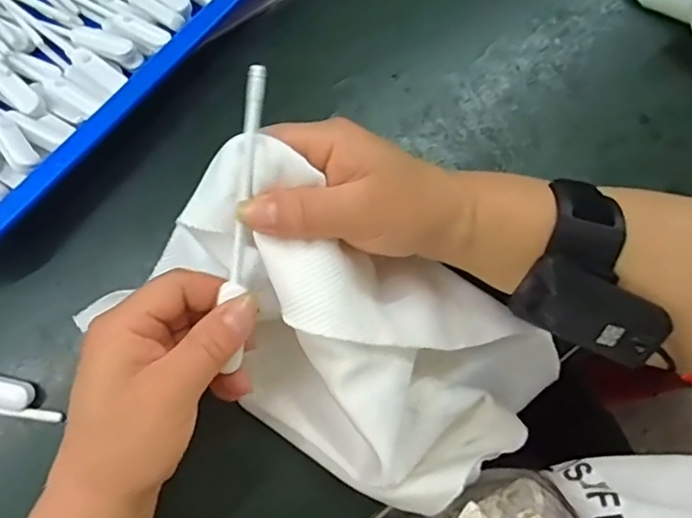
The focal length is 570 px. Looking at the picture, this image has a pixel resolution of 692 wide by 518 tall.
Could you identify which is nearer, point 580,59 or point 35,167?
point 35,167

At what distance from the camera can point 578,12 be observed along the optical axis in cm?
40.7

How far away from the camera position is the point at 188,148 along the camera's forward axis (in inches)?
14.91

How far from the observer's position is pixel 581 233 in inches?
11.50

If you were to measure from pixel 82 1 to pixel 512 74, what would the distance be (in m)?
0.295

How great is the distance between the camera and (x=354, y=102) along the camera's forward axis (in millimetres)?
380

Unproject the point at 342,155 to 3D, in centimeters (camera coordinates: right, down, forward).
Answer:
(-0.2, -4.9, 26.1)

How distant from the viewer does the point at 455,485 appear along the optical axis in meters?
0.306

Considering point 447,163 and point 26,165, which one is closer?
point 26,165

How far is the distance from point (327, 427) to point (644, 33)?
1.118 feet

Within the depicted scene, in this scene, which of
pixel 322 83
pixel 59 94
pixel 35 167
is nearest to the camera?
pixel 35 167

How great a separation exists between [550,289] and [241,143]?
0.499 feet

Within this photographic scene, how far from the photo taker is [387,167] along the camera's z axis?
0.266 metres

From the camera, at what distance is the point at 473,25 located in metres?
0.398

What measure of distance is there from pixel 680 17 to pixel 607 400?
0.367 m

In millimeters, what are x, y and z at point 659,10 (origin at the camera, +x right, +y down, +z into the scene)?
(216, -175, 401)

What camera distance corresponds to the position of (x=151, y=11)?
1.144ft

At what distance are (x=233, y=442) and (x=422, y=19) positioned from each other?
30.3cm

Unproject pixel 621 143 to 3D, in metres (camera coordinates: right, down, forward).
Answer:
(0.183, -0.080, 0.394)

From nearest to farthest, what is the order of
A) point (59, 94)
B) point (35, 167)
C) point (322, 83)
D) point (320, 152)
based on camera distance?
point (320, 152) → point (35, 167) → point (59, 94) → point (322, 83)

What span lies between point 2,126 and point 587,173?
0.370 m

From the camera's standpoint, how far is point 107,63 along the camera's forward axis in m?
0.341

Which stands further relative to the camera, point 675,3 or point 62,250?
point 675,3
